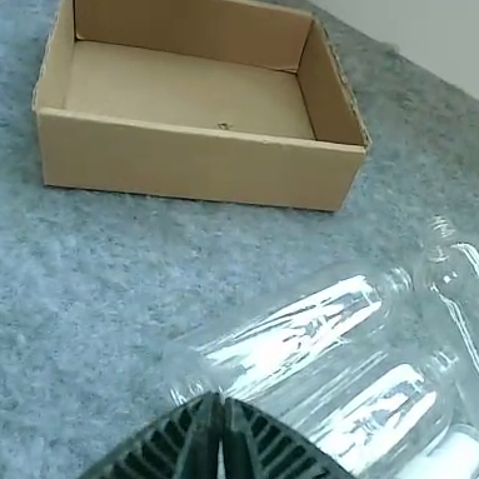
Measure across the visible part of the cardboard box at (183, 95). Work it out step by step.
Real span ≈ 15.7 cm
Edges: (37, 83), (358, 111)
Apparent span = √((358 - 37)² + (111 - 83)²) = 322 px
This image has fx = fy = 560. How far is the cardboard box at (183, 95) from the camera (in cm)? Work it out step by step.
Distance = focal length × real span / apparent span = 560 × 15.7 / 322 = 27.3 cm
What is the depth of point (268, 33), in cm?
36.1
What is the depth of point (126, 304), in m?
0.23
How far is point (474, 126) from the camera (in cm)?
39.5
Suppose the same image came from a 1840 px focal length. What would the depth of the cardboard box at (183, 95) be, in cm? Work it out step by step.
Distance = focal length × real span / apparent span = 1840 × 15.7 / 322 = 89.7 cm
